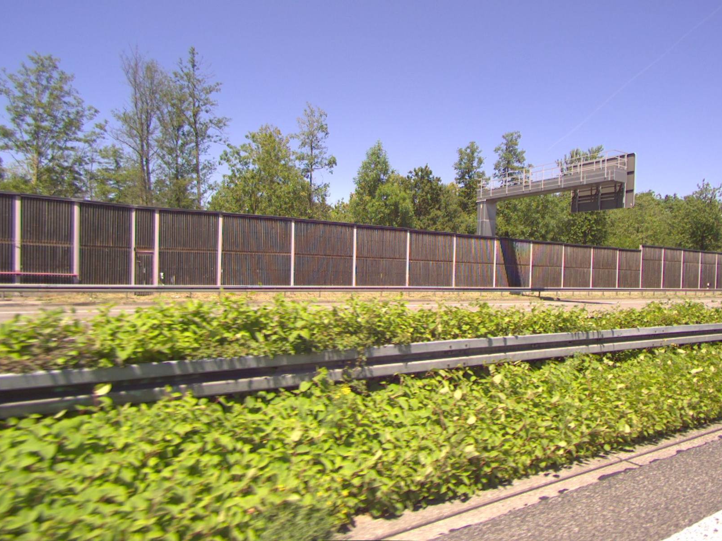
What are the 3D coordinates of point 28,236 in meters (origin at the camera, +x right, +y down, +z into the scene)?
(-13.96, -1.37, 18.87)

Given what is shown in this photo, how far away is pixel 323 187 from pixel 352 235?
4.13 m

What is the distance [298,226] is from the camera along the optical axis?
83.4ft

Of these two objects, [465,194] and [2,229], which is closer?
[2,229]

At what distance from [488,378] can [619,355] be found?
136 inches

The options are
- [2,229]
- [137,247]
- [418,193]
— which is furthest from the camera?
[418,193]

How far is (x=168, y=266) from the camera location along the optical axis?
22.1m

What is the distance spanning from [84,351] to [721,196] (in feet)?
220

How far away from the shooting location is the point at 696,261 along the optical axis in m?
49.4

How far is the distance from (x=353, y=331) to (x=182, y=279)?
799 inches

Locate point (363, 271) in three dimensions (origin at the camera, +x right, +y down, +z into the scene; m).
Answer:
(0.16, 0.03, 27.67)

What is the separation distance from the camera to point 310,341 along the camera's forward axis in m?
3.92

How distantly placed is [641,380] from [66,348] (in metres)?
5.73

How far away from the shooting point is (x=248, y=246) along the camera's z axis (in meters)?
24.1

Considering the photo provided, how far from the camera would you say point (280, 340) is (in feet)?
12.4

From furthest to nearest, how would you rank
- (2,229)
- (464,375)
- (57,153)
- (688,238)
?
(688,238), (57,153), (2,229), (464,375)

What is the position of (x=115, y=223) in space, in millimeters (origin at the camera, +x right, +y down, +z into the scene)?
(-11392, -2102, 20803)

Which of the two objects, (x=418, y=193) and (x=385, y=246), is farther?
(x=418, y=193)

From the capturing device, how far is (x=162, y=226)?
2193 cm

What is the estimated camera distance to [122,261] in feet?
69.2

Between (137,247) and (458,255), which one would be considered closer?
(137,247)

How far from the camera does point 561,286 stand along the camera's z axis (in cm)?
3411

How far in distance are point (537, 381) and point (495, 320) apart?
0.86 metres
